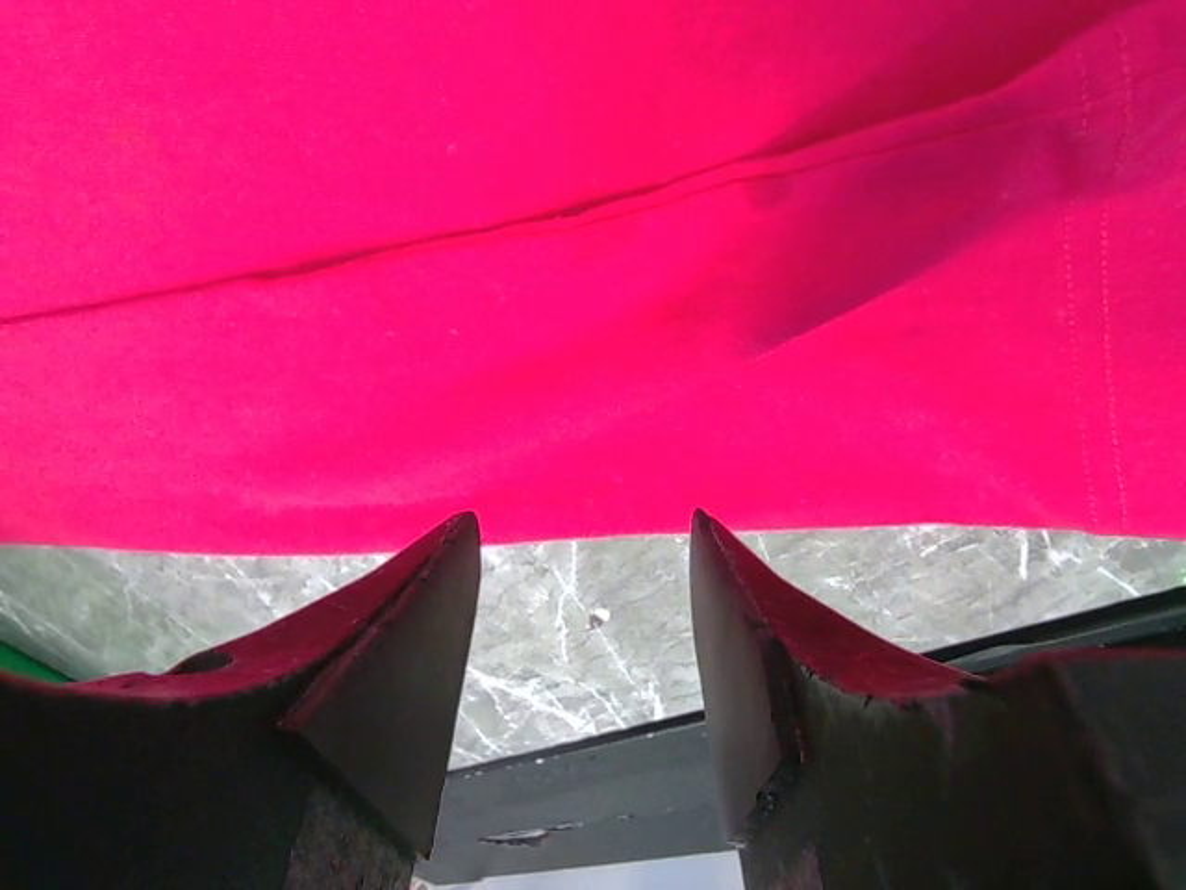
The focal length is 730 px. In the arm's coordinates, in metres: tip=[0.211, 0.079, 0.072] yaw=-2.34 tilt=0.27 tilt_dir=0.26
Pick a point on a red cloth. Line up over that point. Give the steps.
Red cloth: at (360, 269)
Spot straight below the gripper: (642, 359)
Gap right in the image ≈ -0.075 m
Gap up in the image ≈ 0.019 m
Image right, in the arm's axes = (cos(yaw), sin(yaw)) = (cos(-2.34), sin(-2.34)) = (-0.696, -0.718)
Image up, in the arm's axes = (-sin(yaw), cos(yaw)) = (0.718, -0.696)
Move = gap right · image right + gap up · image up = -0.075 · (-0.696, -0.718) + 0.019 · (0.718, -0.696) = (0.066, 0.041) m
Goal = tip + move = (0.211, 0.079) + (0.066, 0.041) = (0.277, 0.120) m
Distance to move = √(0.066² + 0.041²) = 0.078 m
Lined up already (within 0.02 m)? 0.078 ≥ 0.02, so no
